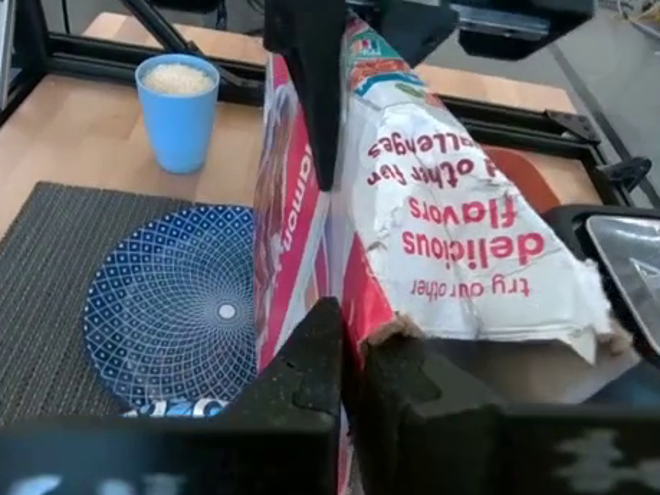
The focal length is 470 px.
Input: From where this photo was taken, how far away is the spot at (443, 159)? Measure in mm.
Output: ~101 mm.
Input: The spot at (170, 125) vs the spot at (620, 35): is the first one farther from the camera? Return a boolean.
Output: False
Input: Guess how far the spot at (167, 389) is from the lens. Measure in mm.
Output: ~323 mm.
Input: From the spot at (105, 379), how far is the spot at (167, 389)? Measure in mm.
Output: ~43 mm.
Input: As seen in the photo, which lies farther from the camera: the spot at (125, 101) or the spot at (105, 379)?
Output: The spot at (125, 101).
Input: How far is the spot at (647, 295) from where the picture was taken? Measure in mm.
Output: ~239 mm.
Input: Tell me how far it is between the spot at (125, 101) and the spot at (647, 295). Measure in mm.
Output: ~554 mm.
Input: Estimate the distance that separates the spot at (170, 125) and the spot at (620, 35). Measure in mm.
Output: ~3794 mm.
